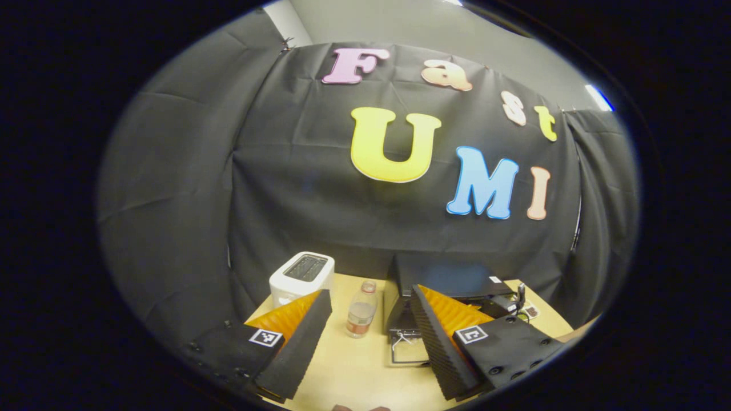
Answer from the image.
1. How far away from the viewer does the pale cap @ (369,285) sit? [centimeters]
35.9 cm.
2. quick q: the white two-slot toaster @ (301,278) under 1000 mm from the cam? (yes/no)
Yes.
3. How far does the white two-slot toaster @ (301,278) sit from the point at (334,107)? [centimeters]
Just about 70.1 cm.
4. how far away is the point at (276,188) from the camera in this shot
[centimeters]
Estimated at 67.7 cm.
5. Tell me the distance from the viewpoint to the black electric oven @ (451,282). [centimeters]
Estimated at 41.3 cm.
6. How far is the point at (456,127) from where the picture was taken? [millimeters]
615 mm.
